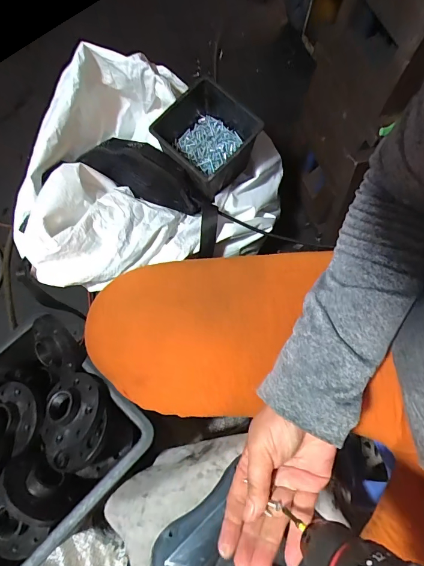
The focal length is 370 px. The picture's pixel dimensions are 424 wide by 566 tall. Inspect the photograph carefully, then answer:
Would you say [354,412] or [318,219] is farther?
[318,219]

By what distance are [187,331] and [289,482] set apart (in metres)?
0.157

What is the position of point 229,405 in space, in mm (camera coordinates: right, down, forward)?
(18, 124, 369)

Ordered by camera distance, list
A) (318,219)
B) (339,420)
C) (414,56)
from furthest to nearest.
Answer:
(318,219) → (414,56) → (339,420)

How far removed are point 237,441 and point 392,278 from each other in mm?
284

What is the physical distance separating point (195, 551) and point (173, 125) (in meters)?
0.597

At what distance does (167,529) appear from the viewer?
41.8 cm

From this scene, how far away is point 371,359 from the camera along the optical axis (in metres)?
0.315

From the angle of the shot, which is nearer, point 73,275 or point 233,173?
point 73,275

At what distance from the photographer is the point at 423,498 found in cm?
36.3

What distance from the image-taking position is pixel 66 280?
506mm

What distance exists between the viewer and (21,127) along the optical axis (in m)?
0.856

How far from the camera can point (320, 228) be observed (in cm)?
85.0

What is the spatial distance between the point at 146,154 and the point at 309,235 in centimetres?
45.5

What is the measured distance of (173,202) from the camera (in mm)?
585

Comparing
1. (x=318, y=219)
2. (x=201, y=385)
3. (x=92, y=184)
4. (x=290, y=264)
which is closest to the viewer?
(x=201, y=385)

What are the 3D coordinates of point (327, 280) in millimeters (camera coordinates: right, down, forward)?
(108, -2, 341)

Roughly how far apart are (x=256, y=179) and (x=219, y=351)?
1.262 ft

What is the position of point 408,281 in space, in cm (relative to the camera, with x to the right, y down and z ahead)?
(16.9, -0.1, 31.6)

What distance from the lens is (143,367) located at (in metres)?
0.342

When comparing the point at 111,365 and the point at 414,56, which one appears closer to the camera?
the point at 111,365

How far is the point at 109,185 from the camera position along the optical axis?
586mm

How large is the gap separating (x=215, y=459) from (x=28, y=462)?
9.23 inches
